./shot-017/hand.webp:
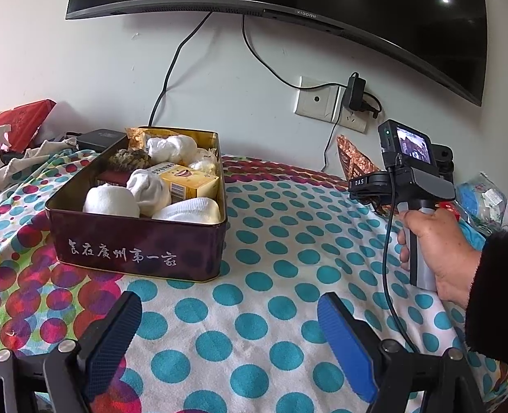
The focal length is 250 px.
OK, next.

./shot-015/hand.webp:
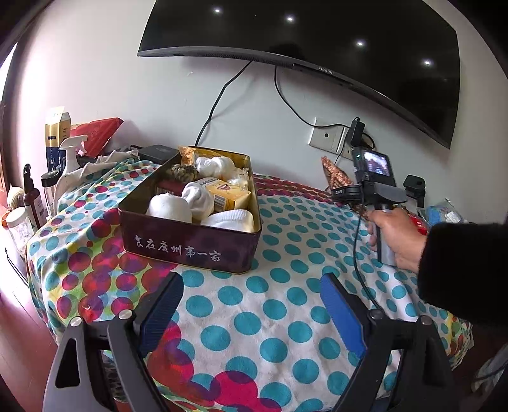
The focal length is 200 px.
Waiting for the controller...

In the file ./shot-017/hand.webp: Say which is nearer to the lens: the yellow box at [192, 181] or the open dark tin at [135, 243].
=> The open dark tin is closest.
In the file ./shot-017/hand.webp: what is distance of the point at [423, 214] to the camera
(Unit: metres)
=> It's 0.228 metres away.
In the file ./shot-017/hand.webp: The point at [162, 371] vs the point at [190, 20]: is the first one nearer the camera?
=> Yes.
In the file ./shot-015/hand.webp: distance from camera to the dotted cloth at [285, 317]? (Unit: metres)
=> 0.169 metres.
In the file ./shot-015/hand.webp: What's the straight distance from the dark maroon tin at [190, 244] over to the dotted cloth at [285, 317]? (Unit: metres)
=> Just about 0.117 metres.
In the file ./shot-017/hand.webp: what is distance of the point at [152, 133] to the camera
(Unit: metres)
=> Roughly 0.379 metres.
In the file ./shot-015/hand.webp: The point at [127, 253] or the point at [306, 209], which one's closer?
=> The point at [127, 253], by the look of it.
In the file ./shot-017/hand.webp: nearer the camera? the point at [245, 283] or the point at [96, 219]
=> The point at [96, 219] is closest.
